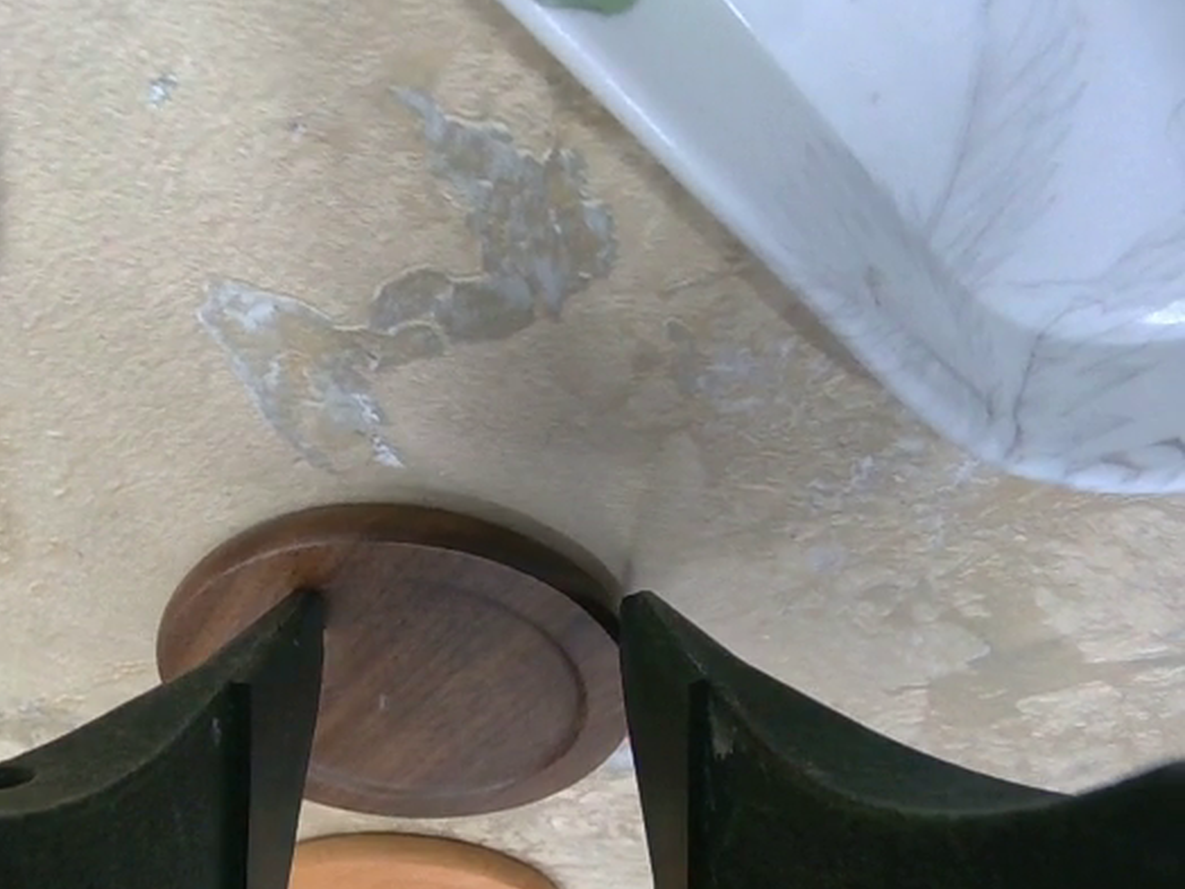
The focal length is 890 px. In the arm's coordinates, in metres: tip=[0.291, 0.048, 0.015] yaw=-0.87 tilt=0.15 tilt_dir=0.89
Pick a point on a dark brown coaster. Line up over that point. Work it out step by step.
Dark brown coaster: at (473, 693)
Spot straight below the gripper: (469, 608)
Error right in the picture ~ 0.000 m
Error up in the picture ~ -0.021 m
Picture right, in the arm's axes = (cos(yaw), sin(yaw)) = (cos(-0.87), sin(-0.87)) = (0.645, -0.764)
Picture up, in the arm's axes = (-sin(yaw), cos(yaw)) = (0.764, 0.645)
Move = error right * picture right + error up * picture up = 0.000 * (0.645, -0.764) + (-0.021) * (0.764, 0.645) = (-0.016, -0.014) m
Goal = tip + move = (0.291, 0.048) + (-0.016, -0.014) = (0.275, 0.034) m
Length of the move = sqrt((-0.016)**2 + (-0.014)**2) = 0.021 m
Lined up before moving (within 0.02 m)? 0.021 >= 0.02, so no
